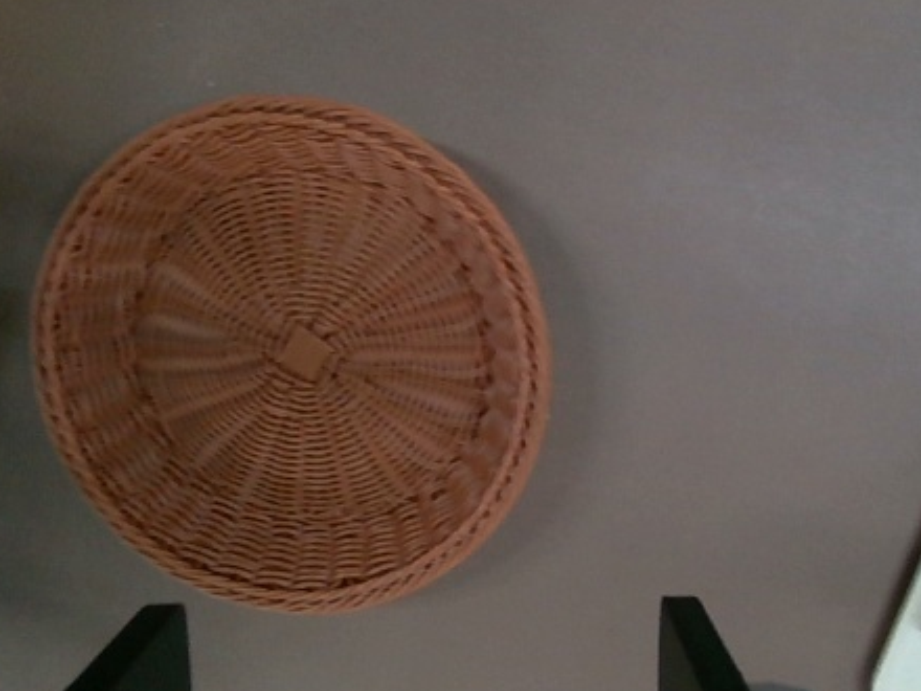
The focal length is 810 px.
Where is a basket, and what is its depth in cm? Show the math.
Location: (294, 361)
Endpoints: (36, 354), (549, 354)
Apparent size = 549 − 36 = 513 px
Real size ≈ 28.9 cm
Depth = focal length × real size / apparent size = 810 × 28.9 / 513 = 45.6 cm
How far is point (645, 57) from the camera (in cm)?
46.5
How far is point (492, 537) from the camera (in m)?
0.52
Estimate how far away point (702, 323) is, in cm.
49.1
